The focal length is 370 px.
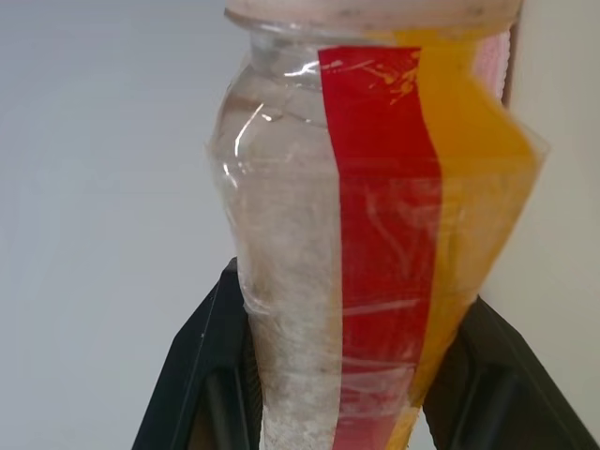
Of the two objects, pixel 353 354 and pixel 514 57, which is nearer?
pixel 353 354

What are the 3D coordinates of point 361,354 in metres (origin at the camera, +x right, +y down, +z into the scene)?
(0.011, 0.022, 0.064)

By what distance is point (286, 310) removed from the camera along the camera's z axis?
6.5 cm

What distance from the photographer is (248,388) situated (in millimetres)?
65

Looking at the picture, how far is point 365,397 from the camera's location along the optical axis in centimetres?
6.9

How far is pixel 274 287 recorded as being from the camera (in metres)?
0.06

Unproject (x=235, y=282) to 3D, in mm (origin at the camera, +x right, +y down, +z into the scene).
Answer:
(-13, 11, 73)

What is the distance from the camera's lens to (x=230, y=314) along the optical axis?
6.6 centimetres

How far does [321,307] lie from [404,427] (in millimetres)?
35

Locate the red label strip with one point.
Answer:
[381, 234]

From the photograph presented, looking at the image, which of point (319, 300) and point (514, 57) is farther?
point (514, 57)

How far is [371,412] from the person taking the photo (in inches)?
2.79

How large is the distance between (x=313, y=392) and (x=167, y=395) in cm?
2.7

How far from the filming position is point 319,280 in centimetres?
6.3

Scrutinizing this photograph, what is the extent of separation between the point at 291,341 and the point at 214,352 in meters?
0.01

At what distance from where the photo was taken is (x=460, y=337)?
0.210ft
